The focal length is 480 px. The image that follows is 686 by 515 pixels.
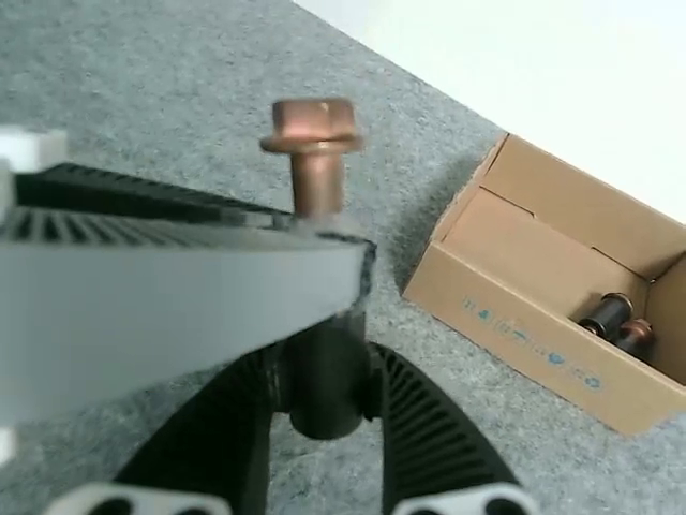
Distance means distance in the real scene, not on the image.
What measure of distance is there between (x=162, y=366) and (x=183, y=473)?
2.3 centimetres

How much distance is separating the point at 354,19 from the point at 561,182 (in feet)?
0.967

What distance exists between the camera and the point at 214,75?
408 mm

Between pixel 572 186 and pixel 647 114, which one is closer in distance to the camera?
pixel 572 186

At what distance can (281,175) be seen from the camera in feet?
1.129

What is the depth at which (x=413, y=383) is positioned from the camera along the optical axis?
4.27 inches

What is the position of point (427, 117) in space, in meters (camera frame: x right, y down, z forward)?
(0.067, -0.131, 0.453)

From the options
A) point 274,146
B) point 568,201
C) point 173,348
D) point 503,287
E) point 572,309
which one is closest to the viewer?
point 173,348

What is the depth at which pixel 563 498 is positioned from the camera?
0.236 metres

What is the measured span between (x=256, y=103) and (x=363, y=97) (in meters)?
0.105

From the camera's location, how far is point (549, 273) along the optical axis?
34.6cm

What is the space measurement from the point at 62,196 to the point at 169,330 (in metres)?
0.051

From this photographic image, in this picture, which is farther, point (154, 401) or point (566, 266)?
point (566, 266)

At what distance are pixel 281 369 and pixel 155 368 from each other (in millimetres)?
49

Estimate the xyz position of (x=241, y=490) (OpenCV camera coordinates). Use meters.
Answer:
(-0.018, 0.036, 0.076)

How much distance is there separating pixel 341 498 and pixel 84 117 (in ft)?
0.971

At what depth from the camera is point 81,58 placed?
378mm

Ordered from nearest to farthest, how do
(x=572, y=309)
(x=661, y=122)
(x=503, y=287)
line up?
(x=503, y=287), (x=572, y=309), (x=661, y=122)

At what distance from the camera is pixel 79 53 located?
382 mm

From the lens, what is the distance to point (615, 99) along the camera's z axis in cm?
41.1

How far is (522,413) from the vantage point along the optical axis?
0.864 feet

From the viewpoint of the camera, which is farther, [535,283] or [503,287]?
[535,283]

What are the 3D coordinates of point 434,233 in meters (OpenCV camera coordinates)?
(0.044, -0.014, 0.267)
